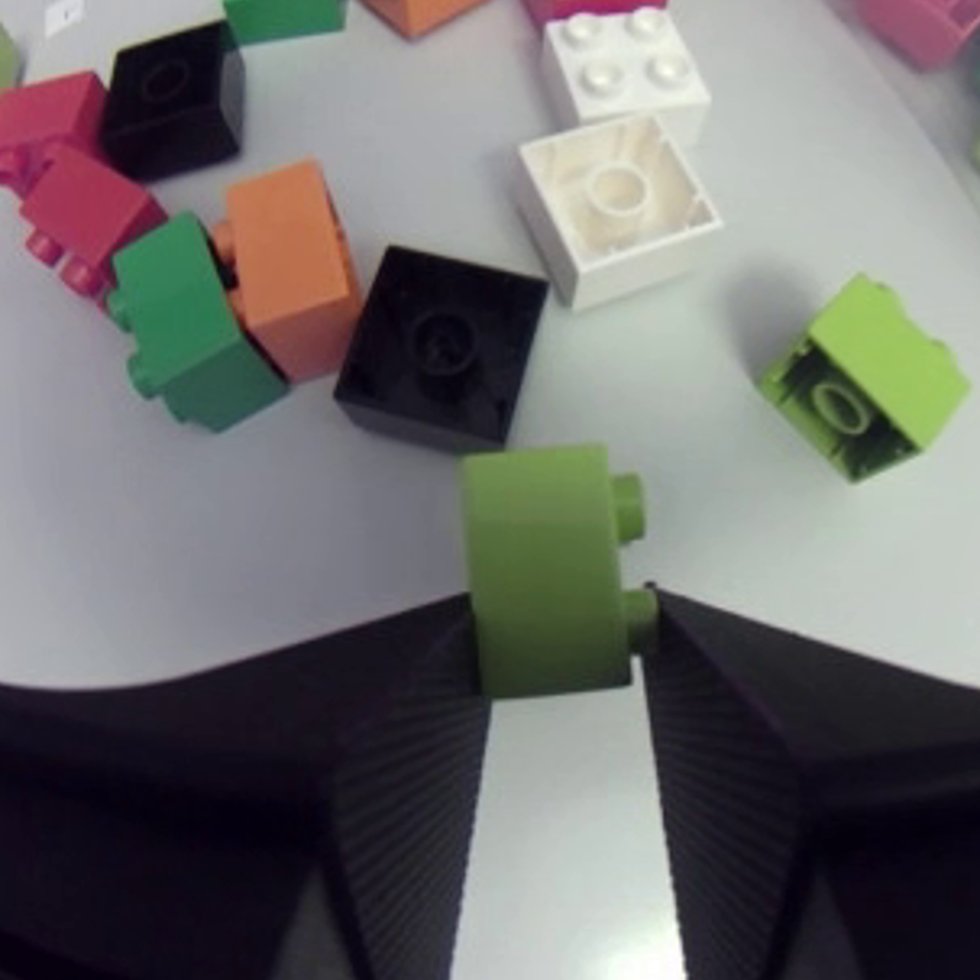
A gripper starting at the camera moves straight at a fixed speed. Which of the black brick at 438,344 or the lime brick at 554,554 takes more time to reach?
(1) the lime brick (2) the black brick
(2)
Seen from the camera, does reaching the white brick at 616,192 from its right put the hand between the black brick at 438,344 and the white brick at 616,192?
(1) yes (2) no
(2)
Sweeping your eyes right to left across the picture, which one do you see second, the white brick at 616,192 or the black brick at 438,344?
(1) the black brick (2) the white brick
(1)
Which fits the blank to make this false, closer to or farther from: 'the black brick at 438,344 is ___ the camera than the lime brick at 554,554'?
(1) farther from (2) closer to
(2)
